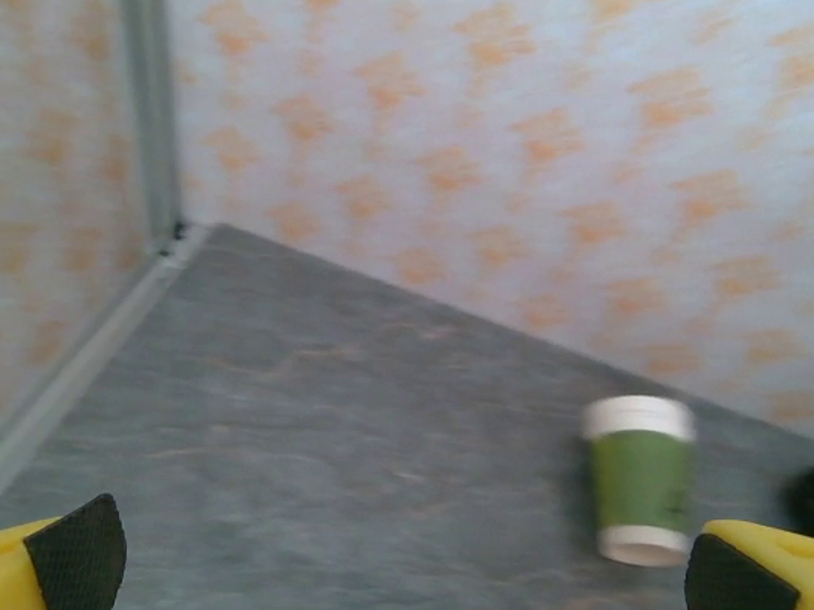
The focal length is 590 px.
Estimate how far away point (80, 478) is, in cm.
46.2
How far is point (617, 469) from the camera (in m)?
0.50
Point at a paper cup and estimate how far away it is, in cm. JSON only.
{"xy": [641, 436], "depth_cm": 50.5}
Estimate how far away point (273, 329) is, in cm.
59.2
